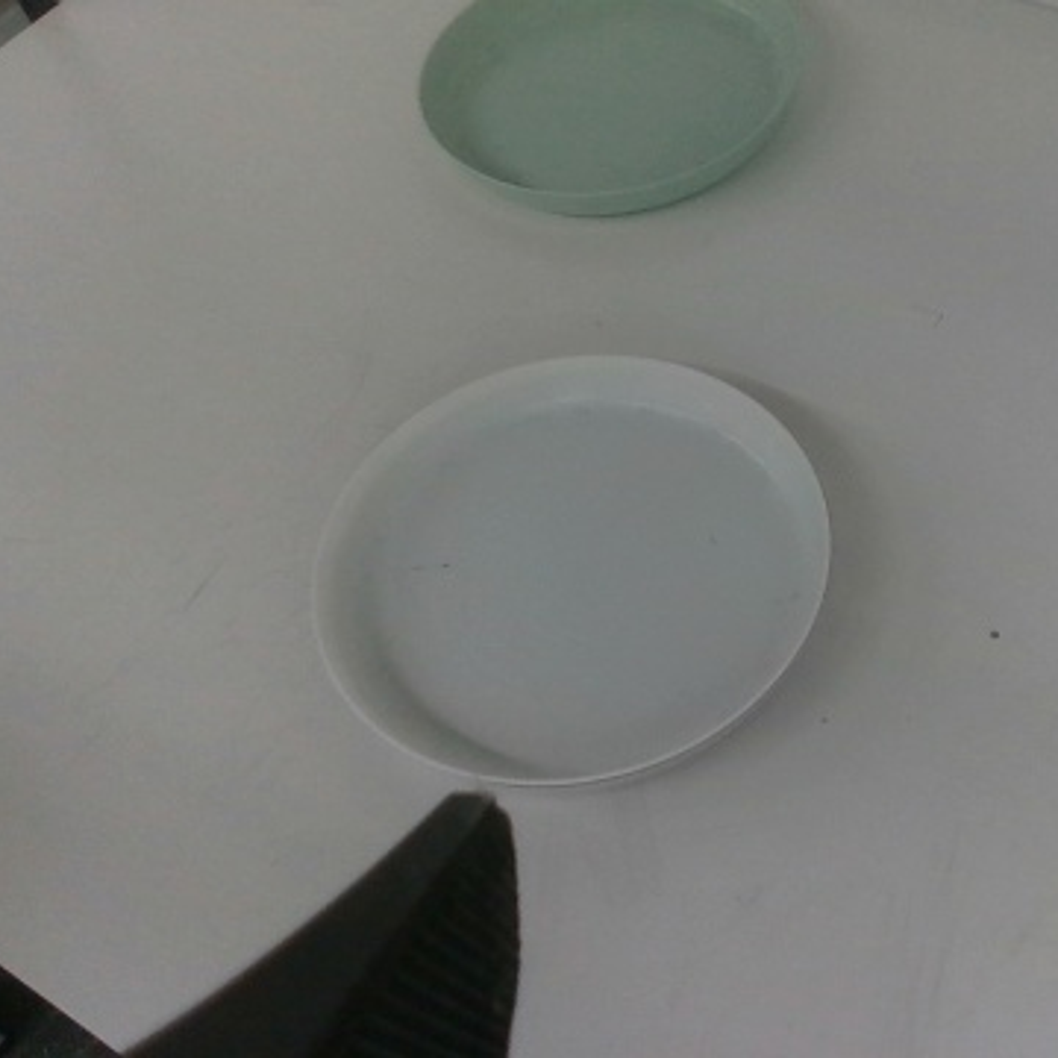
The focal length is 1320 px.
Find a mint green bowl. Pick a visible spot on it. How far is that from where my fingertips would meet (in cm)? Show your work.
Where the fingertips would meet: pixel (803, 894), depth ≈ 11.9 cm
Mint green bowl: pixel (601, 101), depth ≈ 64.4 cm
Ahead = object depth − fingertip depth = 64.4 − 11.9 = 52.5 cm
Right of the fingertips ≈ -6.5 cm
Down from the fingertips ≈ -24.2 cm
Total distance = √(ahead² + right² + down²) = √(52.5² + (-6.5)² + (-24.2)²) = 58.2 cm
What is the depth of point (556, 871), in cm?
42.8
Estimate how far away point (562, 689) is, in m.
0.463
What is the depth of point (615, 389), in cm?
53.4
